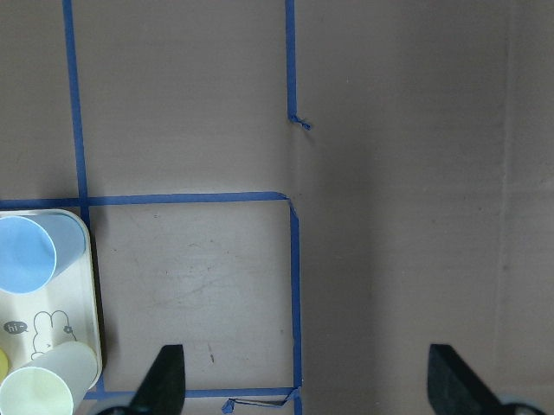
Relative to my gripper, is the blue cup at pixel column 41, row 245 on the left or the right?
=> Left.
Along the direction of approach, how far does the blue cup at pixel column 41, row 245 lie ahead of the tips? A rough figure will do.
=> About 0.29 metres.
